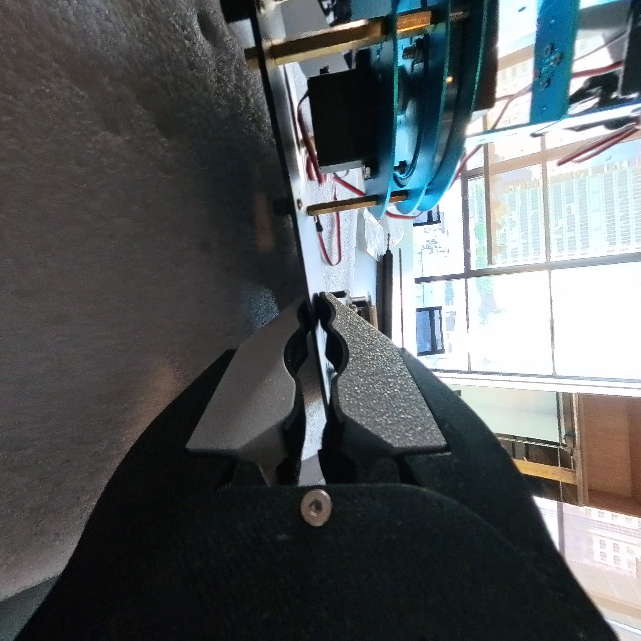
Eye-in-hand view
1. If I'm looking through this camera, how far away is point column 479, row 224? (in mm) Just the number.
3257
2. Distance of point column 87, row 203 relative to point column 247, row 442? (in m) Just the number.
0.099
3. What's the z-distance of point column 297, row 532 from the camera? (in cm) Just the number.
4.7
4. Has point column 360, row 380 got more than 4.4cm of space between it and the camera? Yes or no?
yes
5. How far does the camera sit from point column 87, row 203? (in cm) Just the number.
9.4
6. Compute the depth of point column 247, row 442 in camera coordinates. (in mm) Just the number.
65
